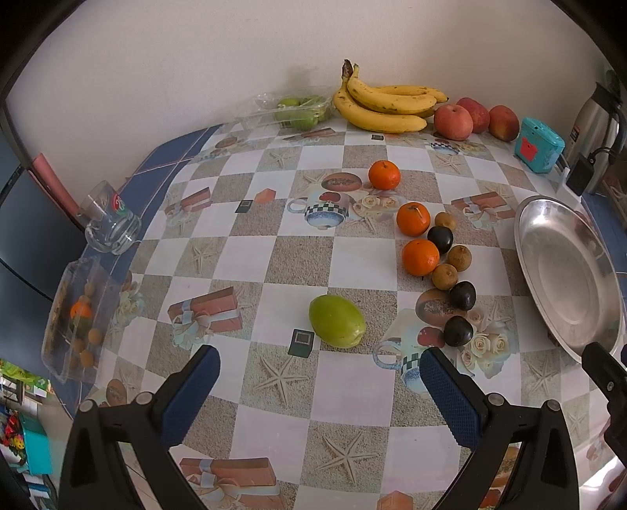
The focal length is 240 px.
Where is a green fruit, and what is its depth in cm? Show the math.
Position in the image: (336, 319)
Edges: (310, 303), (361, 337)
Apparent size = √((361 − 310)² + (337 − 303)²) = 61 px
Physical size ≈ 4.9 cm
Depth = focal length × physical size ÷ apparent size = 240 × 4.9 ÷ 61 = 19.3 cm
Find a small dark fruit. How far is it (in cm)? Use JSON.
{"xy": [462, 296], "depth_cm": 18.3}
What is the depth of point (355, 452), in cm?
15.3
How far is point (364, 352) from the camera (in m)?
0.193
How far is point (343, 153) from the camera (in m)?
0.326
